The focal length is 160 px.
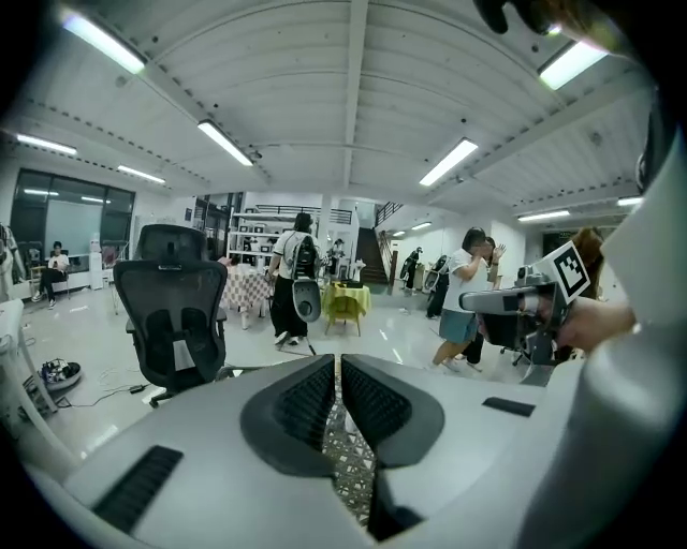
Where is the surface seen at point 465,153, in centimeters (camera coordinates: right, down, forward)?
(142.2, -138.0, 128.9)

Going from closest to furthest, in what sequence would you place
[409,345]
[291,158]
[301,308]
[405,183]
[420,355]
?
[301,308] → [420,355] → [409,345] → [291,158] → [405,183]

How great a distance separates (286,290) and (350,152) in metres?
2.206

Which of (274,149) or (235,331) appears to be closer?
(235,331)

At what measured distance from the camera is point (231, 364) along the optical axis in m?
1.312

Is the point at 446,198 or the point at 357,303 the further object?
the point at 446,198

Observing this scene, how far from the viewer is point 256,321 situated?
7.643ft

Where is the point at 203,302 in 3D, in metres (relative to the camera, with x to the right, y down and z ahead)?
(-0.673, 0.136, 0.660)

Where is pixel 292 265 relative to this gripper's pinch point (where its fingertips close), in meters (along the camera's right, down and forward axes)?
(-0.487, -0.159, 1.511)

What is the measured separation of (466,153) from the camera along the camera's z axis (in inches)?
50.45

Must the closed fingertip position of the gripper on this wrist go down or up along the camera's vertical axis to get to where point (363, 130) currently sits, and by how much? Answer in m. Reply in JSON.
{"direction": "up", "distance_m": 2.056}

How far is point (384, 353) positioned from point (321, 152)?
333.0 centimetres

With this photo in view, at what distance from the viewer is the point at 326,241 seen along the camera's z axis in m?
3.790

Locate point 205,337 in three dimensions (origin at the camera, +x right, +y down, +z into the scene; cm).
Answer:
(-71.7, 33.2, 69.3)

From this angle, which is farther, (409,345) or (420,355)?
(409,345)

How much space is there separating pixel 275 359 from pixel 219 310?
34.11 inches

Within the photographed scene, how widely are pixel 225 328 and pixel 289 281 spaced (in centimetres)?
126.2

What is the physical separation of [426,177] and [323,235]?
2465mm

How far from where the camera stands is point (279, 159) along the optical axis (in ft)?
8.726

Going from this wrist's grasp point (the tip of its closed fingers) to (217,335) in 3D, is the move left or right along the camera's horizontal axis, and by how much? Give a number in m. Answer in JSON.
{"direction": "left", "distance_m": 0.711}

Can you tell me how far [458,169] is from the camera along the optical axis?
214.1 cm

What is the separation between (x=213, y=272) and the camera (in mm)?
653

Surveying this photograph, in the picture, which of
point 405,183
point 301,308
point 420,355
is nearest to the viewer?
point 301,308

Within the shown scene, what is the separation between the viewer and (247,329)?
2038 mm

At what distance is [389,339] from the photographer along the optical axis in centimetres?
231.0

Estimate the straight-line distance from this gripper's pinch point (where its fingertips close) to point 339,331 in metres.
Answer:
2.437

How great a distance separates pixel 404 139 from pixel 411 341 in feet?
9.819
